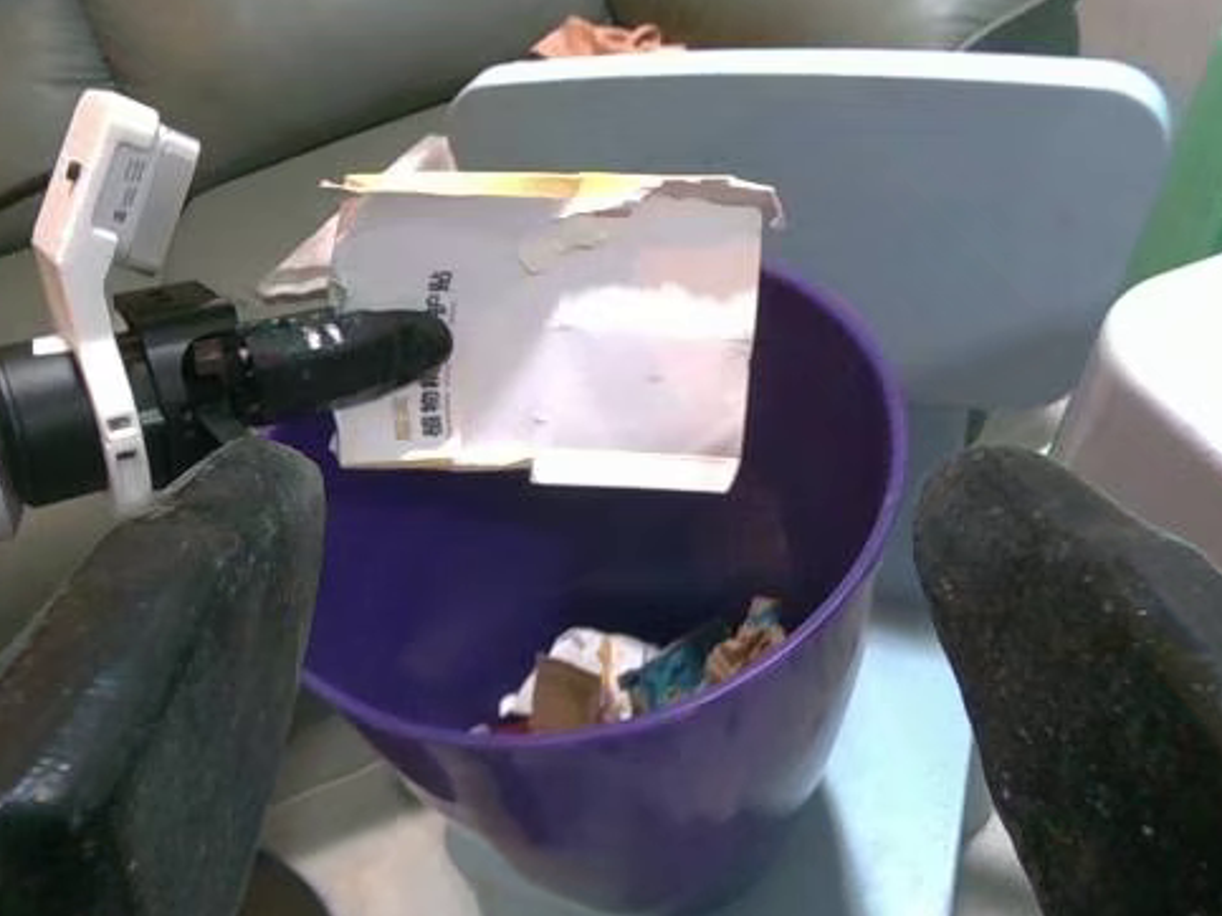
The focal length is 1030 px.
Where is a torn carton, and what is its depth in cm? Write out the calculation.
Location: (560, 352)
Edge pixels: (535, 481), (556, 176)
Span in pixels = √((556 − 535)² + (481 − 176)²) = 306 px
True span ≈ 11.2 cm
Depth = focal length × true span ÷ span in pixels = 1030 × 11.2 ÷ 306 = 37.7 cm
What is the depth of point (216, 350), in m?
0.304
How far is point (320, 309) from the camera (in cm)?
34.8
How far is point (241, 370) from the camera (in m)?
0.308
